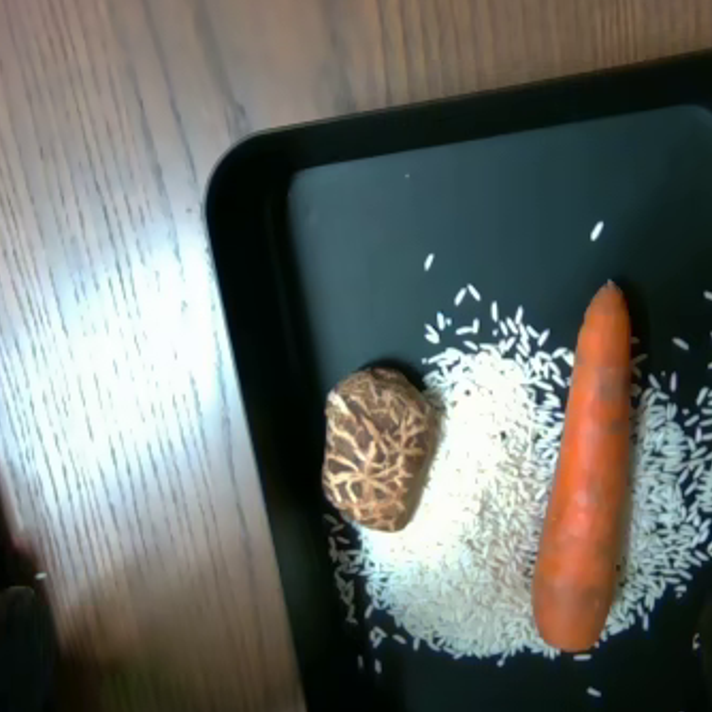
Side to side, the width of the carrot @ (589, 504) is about 2.5 cm.
